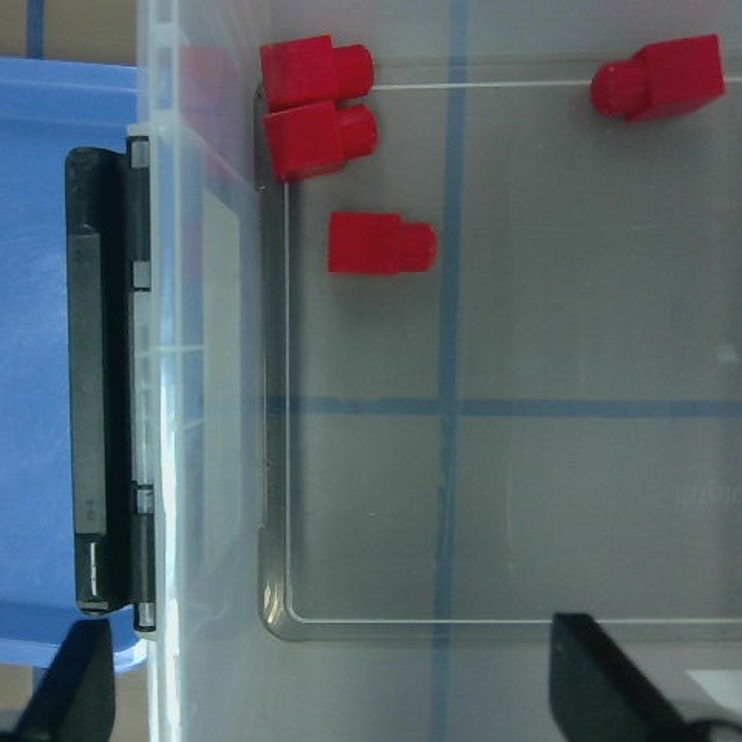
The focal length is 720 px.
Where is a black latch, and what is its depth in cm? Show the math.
Pixel: (107, 184)
Endpoints: (107, 151), (113, 610)
Apparent size = √((113 - 107)² + (610 - 151)²) = 459 px
Actual size ≈ 17.0 cm
Depth = focal length · actual size / apparent size = 720 · 17.0 / 459 = 26.7 cm
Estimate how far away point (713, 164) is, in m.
0.388
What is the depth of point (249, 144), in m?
0.354
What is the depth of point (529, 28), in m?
0.386
